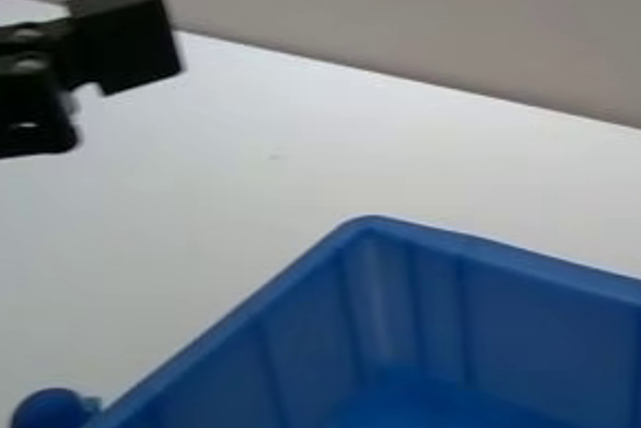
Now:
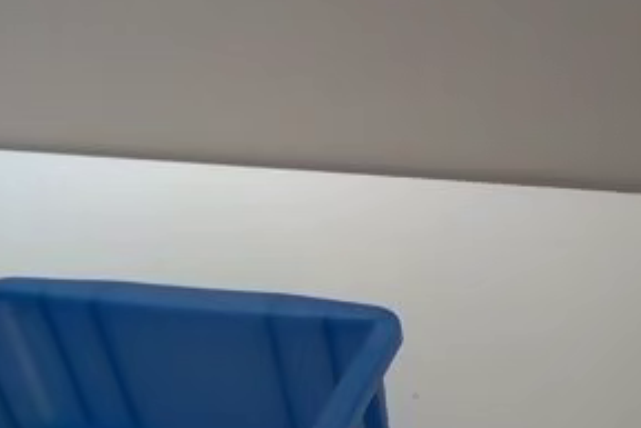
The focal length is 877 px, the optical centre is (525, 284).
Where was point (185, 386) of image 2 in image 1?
[531, 358]
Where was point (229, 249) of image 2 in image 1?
[555, 204]
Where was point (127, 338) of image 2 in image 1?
[485, 298]
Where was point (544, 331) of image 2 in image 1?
out of view
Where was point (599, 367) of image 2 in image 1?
out of view
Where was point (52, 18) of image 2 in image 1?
out of view
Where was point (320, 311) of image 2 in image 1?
out of view
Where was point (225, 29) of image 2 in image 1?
out of view
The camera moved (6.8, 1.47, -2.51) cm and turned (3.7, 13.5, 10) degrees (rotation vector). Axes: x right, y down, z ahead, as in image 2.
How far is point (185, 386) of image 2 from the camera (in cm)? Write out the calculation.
Same point in image 1: (531, 358)
Lens distortion: small
Corrected for the turn = (531, 358) rotated by (-3.7, -13.5, -10) degrees = (340, 434)
Parallax in x = 340 - 185 = 155 px
Pixels from centre = 340 - 525 = -185 px
Depth = (focal length * move right - pixels from centre * move ahead) / parallax = (877 * 6.8 - (-185) * (-2.51)) / 155 = (5963.6 - 464.35) / 155 = 5499.25 / 155 = 35.5 cm
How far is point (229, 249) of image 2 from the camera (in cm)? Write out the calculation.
Same point in image 1: (555, 204)
Lens distortion: small
Corrected for the turn = (555, 204) rotated by (-3.7, -13.5, -10) degrees = (337, 274)
Parallax in x = 337 - 229 = 108 px
Pixels from centre = 337 - 525 = -188 px
Depth = (focal length * move right - pixels from centre * move ahead) / parallax = (877 * 6.8 - (-188) * (-2.51)) / 108 = (5963.6 - 471.88) / 108 = 5491.72 / 108 = 50.8 cm
